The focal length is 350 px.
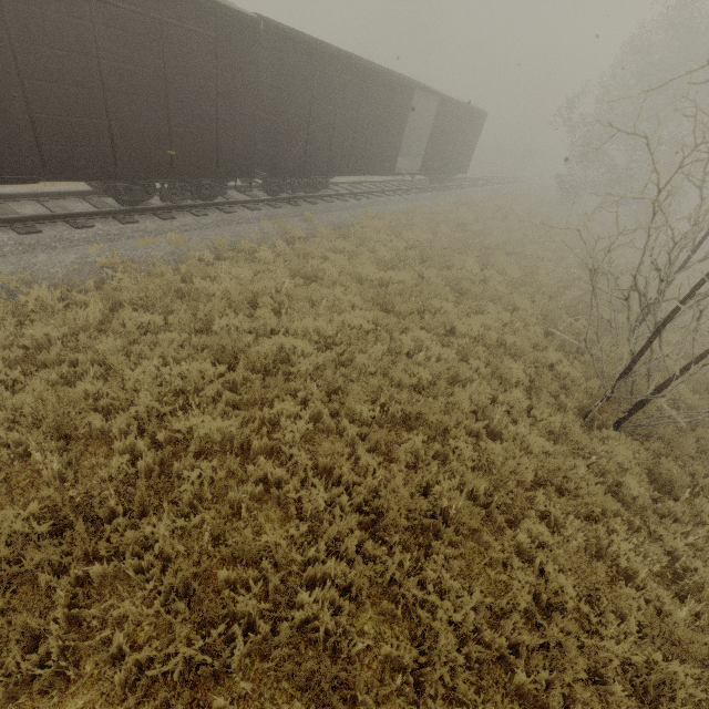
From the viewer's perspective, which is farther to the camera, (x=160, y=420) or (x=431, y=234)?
(x=431, y=234)

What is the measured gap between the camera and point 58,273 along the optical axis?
704 centimetres

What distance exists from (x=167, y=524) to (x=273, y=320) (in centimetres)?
434

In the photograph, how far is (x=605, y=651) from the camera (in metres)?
3.88

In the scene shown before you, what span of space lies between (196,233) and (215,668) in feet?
31.7

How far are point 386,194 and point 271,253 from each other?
415 inches

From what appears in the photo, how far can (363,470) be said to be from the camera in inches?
200

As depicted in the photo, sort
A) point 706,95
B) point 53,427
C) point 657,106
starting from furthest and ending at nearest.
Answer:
1. point 657,106
2. point 706,95
3. point 53,427

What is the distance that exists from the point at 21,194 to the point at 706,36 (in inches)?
1329

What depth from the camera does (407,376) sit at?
6562mm

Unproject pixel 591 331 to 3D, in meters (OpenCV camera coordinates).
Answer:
(7.08, -0.68, 10.62)

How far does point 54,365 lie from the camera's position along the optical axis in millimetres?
5375

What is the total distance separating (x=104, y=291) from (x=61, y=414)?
10.9ft

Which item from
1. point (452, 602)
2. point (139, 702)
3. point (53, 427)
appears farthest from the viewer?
point (53, 427)

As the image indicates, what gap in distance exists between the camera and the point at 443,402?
6.48m

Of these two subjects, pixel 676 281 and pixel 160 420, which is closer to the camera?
pixel 160 420

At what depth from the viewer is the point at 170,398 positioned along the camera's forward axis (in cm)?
517

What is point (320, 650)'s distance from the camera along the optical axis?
140 inches

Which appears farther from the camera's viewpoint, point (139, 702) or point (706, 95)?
point (706, 95)

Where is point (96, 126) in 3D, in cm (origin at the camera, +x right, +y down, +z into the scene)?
(-530, -468, 729)

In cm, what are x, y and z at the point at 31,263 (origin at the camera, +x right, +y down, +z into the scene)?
(-637, -180, 699)

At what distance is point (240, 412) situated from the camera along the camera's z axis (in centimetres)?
551

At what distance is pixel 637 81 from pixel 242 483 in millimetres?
34289
